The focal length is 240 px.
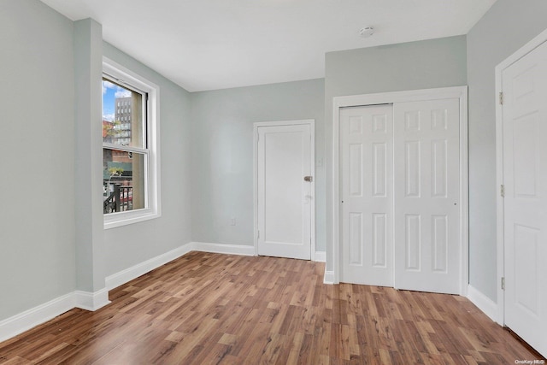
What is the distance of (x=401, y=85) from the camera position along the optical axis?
2.73 metres

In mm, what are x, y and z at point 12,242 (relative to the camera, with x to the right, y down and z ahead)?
(-2055, 471, 1899)

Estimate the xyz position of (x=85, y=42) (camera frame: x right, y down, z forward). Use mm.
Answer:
(-1821, -1354, 2332)

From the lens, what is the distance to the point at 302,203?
3785 millimetres

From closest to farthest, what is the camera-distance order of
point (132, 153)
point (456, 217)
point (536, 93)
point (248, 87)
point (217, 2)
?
point (536, 93)
point (217, 2)
point (456, 217)
point (132, 153)
point (248, 87)

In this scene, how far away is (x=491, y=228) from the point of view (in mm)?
2184

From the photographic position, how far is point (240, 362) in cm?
162

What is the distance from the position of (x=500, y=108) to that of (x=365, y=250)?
1832mm

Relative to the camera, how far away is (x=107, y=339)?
1.86 meters

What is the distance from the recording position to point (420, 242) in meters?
2.68

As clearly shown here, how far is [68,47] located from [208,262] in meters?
3.00

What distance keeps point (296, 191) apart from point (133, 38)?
2.81m

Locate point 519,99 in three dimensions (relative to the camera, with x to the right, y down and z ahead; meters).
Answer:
(1.88, -0.64, 1.85)

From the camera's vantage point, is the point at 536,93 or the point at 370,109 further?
the point at 370,109

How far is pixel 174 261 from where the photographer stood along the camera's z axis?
3684 millimetres

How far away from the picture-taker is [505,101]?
199 cm

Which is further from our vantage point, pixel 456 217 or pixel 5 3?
pixel 456 217

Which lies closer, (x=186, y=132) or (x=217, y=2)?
(x=217, y=2)

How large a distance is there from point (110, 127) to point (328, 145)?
2673 millimetres

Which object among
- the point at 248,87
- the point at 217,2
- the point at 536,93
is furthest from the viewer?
the point at 248,87

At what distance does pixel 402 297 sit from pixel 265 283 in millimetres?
1509

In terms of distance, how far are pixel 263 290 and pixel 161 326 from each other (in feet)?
3.56

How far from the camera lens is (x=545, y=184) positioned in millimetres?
1624
